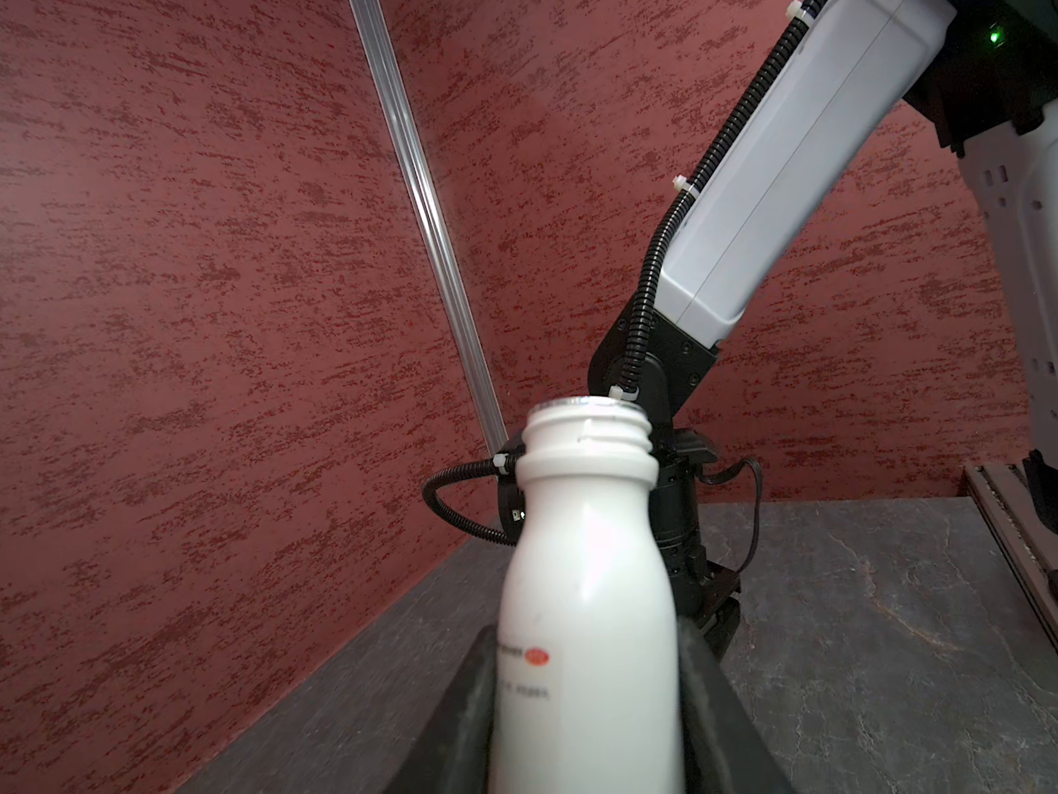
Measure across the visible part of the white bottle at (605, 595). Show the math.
True size ~ 3.1 cm
Edges: (502, 595), (671, 595)
Size in the image = 671 - 502 = 169 px
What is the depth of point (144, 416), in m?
0.465
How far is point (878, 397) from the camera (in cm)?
59.2
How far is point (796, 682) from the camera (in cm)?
35.8
